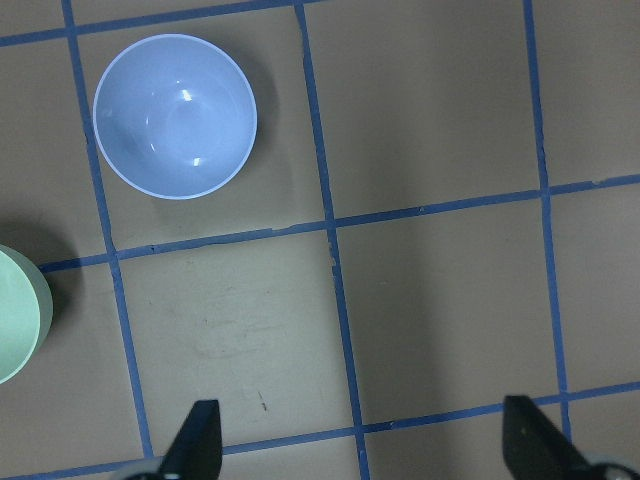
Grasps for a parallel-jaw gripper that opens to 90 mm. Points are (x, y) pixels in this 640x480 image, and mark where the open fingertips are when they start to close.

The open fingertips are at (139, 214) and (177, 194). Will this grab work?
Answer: No

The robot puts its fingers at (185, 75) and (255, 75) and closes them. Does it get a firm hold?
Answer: No

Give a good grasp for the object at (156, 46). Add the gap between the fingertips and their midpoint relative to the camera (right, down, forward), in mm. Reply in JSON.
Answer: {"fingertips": [[200, 97], [229, 46]], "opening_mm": 58, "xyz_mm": [-109, -171, 466]}

